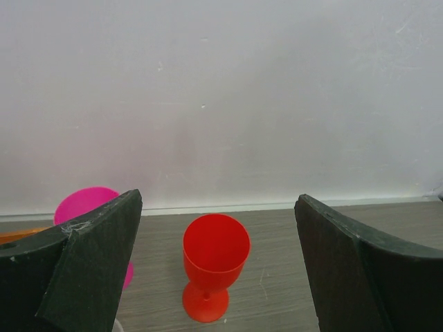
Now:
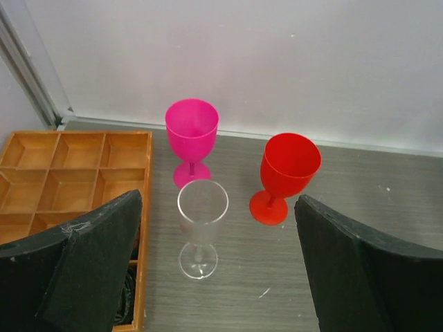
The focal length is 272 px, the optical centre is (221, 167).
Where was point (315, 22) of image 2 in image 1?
[224, 92]
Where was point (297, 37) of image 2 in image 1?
[209, 107]
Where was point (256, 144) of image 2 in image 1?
[185, 221]
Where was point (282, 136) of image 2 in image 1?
[202, 220]
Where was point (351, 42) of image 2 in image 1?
[264, 108]
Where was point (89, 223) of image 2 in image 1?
on the gripper
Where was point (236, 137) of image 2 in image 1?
[162, 215]
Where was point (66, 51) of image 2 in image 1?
out of view
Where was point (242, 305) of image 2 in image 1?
out of view
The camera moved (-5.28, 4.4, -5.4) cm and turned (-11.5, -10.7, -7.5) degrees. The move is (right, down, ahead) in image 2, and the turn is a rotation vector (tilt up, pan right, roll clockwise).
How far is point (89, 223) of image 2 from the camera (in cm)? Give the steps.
Match in image 1: it moves with the camera, so can't triangulate
Estimated depth: about 9.5 cm
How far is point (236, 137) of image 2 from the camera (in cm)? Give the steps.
Match in image 1: (162, 215)
Lens distortion: small
Corrected for the turn = (162, 215) rotated by (11.5, 10.7, 7.5) degrees = (212, 155)
Disparity in x = 212 - 236 = -24 px
Pixels from centre = 212 - 221 = -9 px
Depth = (focal length * move right - pixels from centre * move ahead) / disparity = (272 * (-5.28) - (-9) * (-5.4)) / (-24) = (-1436.16 - 48.6) / (-24) = -1484.76 / (-24) = 61.9 cm
